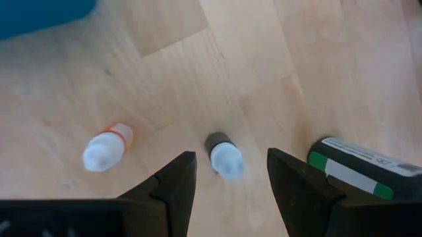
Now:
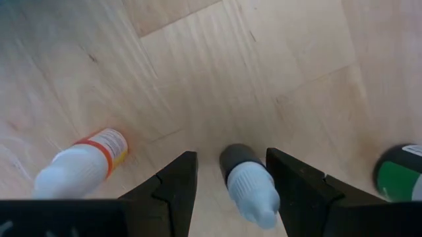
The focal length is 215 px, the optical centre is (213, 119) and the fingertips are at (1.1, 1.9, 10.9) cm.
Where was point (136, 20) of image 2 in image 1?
[139, 44]
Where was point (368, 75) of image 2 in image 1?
[304, 80]
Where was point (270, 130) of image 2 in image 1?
[238, 122]
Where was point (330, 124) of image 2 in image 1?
[280, 116]
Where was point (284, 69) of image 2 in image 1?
[245, 77]
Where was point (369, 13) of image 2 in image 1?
[302, 37]
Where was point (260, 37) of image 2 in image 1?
[228, 56]
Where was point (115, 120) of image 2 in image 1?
[124, 116]
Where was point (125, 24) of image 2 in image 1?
[131, 47]
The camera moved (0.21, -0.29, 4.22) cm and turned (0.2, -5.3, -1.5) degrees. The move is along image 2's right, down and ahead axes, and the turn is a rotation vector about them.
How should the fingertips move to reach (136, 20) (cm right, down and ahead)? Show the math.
In image 1: (139, 44)
Lens distortion: small
With the camera's turn undone = (139, 44) rotated by (-0.2, 5.3, 1.5) degrees = (163, 45)
Disparity in x = 163 - 136 = 27 px
Pixels from centre = 163 - 213 = -50 px
Depth = (focal length * move right - pixels from centre * move ahead) / disparity = (215 * 0.21 - (-50) * 4.22) / 27 = (45.15 - (-211)) / 27 = 256.15 / 27 = 9.5 cm
Right of the camera = (x - centre x) * depth / focal length = (136 - 213) * 9.5 / 215 = -3.4 cm
Down from the camera = (y - centre y) * depth / focal length = (20 - 119) * 9.5 / 215 = -4.4 cm
From the fingertips = (right, down, depth) - fingertips = (-3.4, -4.4, 9.5) - (1.1, 1.9, 10.9) = (-4.5, -6.3, -1.4) cm
Would closing now pinch that exact spot? no
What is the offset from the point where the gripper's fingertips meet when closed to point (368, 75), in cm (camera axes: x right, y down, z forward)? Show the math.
In image 1: (304, 80)
Lens distortion: small
With the camera's turn undone = (304, 80) rotated by (-0.2, 5.3, 1.5) degrees = (329, 82)
Disparity in x = 329 - 368 = -39 px
Pixels from centre = 329 - 213 = 116 px
Depth = (focal length * move right - pixels from centre * move ahead) / disparity = (215 * 0.21 - 116 * 4.22) / (-39) = (45.15 - 489.52) / (-39) = -444.37 / (-39) = 11.4 cm
Right of the camera = (x - centre x) * depth / focal length = (368 - 213) * 11.4 / 215 = 8.2 cm
Down from the camera = (y - centre y) * depth / focal length = (75 - 119) * 11.4 / 215 = -2.3 cm
From the fingertips = (right, down, depth) - fingertips = (8.2, -2.3, 11.4) - (1.1, 1.9, 10.9) = (7.1, -4.2, 0.5) cm
Would closing now pinch that exact spot? no
